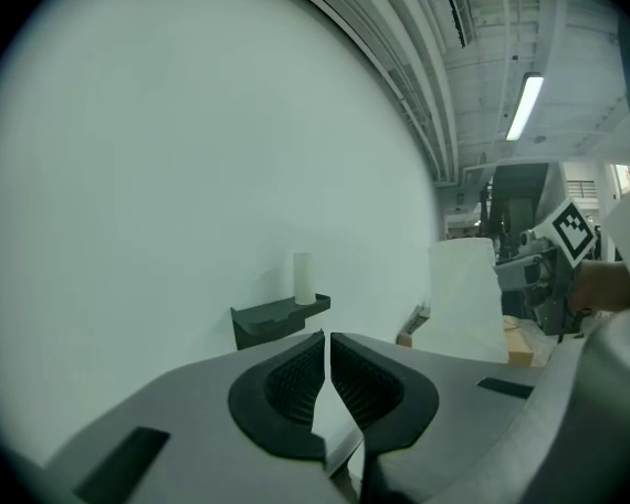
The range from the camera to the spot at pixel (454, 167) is 2.621 metres.
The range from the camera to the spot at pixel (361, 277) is 0.586 metres.
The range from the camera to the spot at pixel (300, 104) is 0.390 metres.
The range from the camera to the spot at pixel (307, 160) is 0.409 metres.
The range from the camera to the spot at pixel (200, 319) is 0.230 metres.
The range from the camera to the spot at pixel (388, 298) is 0.781 metres.
